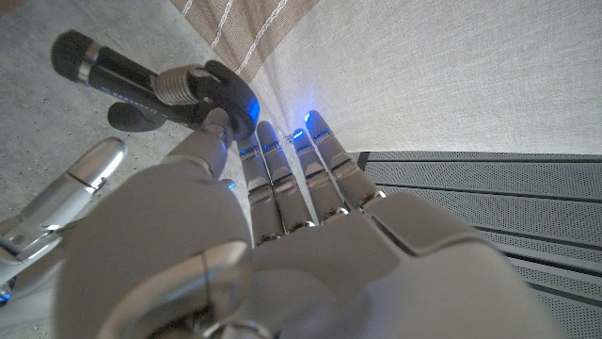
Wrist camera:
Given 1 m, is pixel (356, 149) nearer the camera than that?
Yep.
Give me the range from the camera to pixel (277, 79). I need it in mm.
706
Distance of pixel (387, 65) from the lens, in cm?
48.7
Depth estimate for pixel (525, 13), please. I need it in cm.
31.9
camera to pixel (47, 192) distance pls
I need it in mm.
122
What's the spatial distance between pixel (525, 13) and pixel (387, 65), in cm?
21.6
